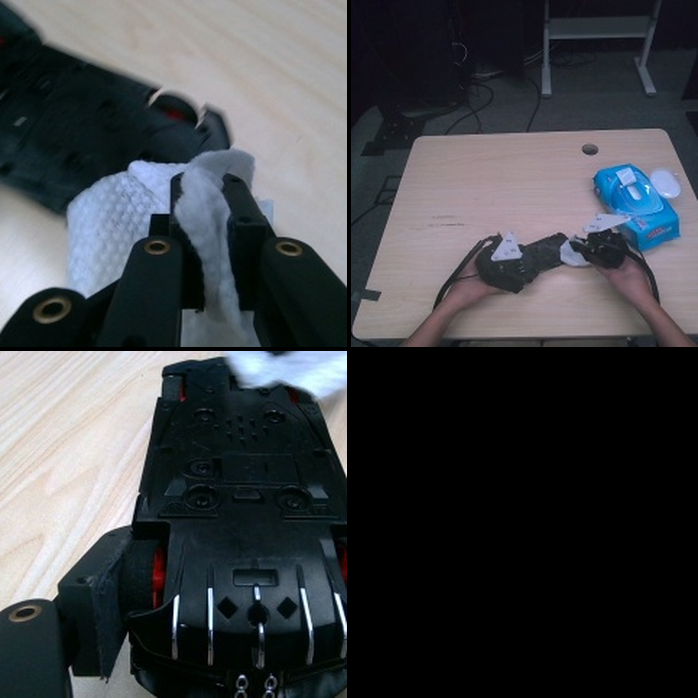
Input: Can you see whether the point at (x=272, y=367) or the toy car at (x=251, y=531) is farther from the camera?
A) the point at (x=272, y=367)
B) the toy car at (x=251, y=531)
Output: A) the point at (x=272, y=367)
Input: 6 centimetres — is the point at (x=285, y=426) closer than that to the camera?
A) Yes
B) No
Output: B) No
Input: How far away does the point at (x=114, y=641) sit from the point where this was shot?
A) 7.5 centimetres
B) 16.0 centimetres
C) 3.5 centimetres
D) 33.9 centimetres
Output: A) 7.5 centimetres
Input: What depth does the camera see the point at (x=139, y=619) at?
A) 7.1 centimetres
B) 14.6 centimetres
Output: A) 7.1 centimetres
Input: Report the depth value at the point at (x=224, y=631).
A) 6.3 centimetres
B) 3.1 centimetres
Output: A) 6.3 centimetres
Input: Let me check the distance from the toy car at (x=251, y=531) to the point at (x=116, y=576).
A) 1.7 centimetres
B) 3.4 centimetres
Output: B) 3.4 centimetres
